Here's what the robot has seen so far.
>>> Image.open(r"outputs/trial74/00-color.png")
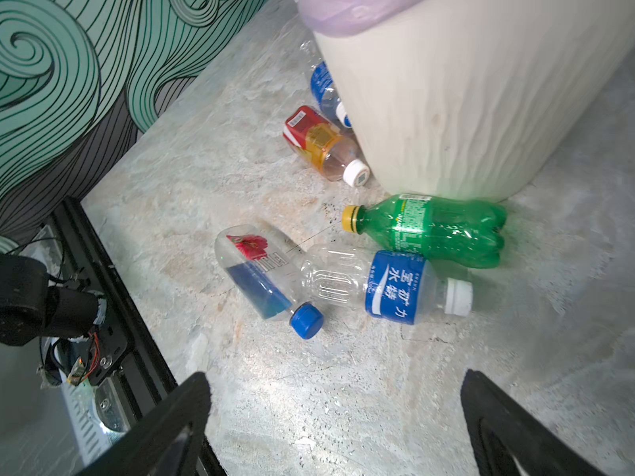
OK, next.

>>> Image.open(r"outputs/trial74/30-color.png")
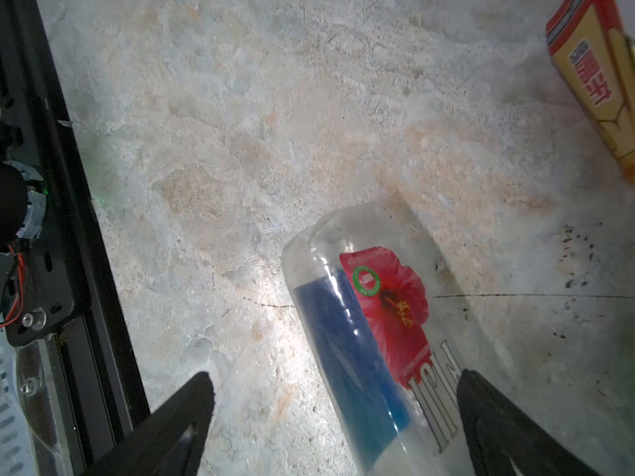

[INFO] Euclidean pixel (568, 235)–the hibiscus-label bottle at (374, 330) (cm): 12.3
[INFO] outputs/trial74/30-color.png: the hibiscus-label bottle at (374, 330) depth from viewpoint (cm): 10.4
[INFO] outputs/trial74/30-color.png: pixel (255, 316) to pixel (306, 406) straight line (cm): 6.1
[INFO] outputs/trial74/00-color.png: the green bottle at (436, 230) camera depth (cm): 24.4
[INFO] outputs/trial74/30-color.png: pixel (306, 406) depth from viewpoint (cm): 16.7
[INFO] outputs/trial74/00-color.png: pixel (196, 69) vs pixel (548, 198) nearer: pixel (548, 198)
